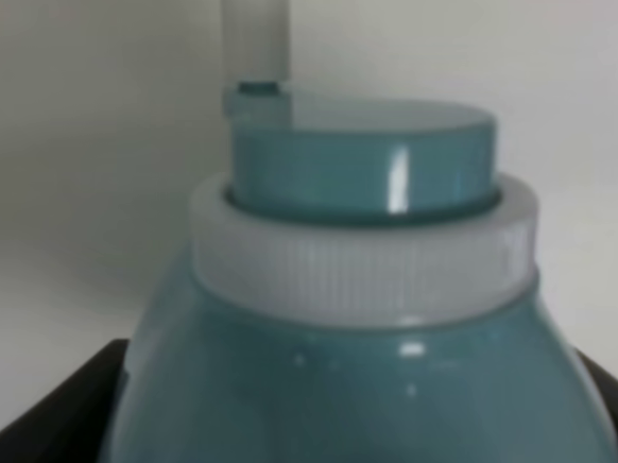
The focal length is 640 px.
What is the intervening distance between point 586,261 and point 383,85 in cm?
7.2

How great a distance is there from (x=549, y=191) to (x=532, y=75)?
0.03 metres

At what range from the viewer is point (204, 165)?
0.511 ft

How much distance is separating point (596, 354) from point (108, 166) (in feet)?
0.45

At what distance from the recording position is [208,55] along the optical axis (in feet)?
0.49

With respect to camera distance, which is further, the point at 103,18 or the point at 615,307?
the point at 615,307

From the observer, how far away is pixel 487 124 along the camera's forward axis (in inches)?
6.28

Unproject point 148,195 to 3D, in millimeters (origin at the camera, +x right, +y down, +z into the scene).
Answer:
(-39, -9, 157)

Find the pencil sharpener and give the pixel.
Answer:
(363, 320)

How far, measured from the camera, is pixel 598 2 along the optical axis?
0.497 feet

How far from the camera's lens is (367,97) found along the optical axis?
155 millimetres

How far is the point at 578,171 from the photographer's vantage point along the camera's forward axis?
0.16 metres

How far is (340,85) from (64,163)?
2.68 inches

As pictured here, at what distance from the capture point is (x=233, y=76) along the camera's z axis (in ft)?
0.49

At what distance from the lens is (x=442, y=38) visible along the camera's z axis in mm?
151

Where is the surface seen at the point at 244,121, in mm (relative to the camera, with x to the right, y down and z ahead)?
(-16, -27, 155)
